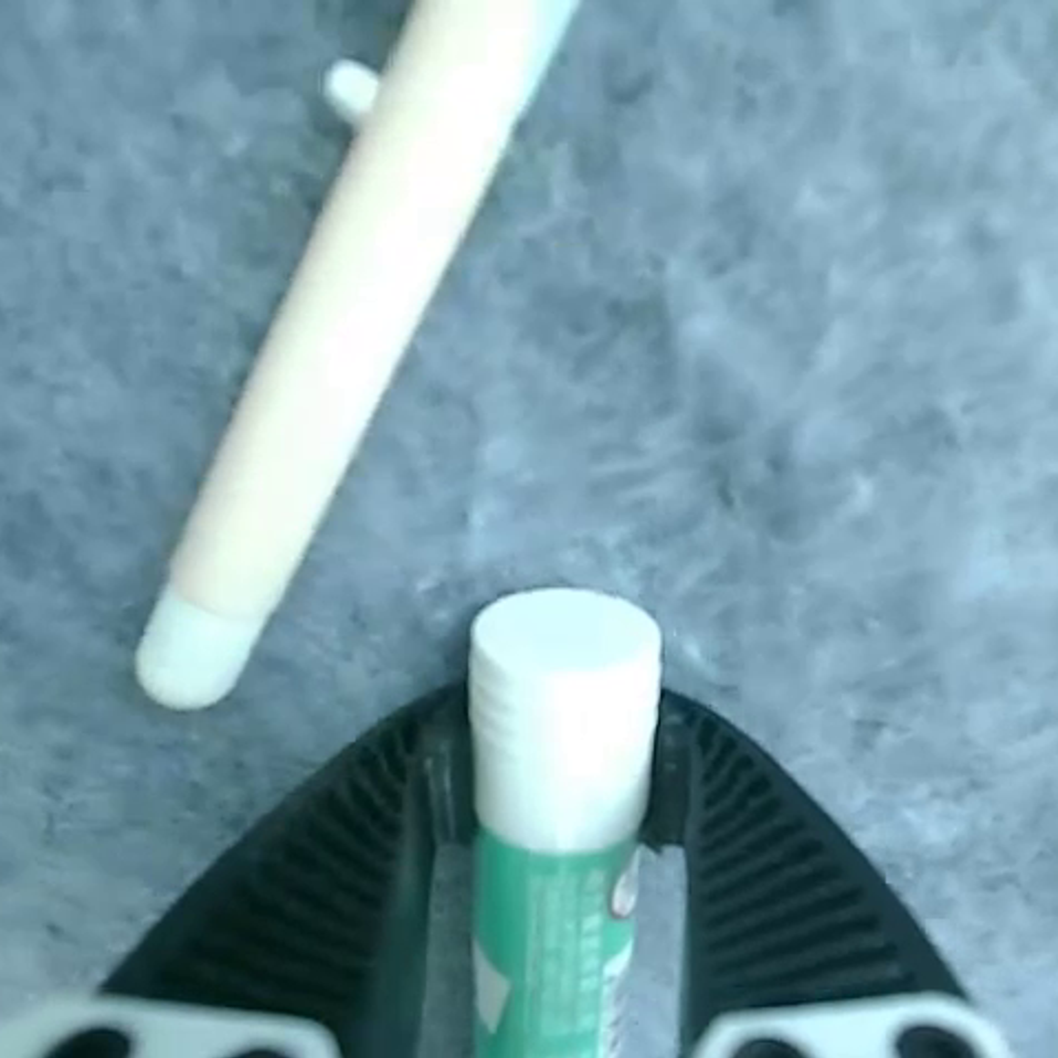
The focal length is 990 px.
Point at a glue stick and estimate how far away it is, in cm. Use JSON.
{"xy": [564, 661], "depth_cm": 9.8}
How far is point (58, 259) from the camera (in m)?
0.101
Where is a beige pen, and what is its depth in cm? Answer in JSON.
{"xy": [462, 76], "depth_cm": 8.4}
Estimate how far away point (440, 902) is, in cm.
12.4
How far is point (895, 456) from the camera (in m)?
0.106
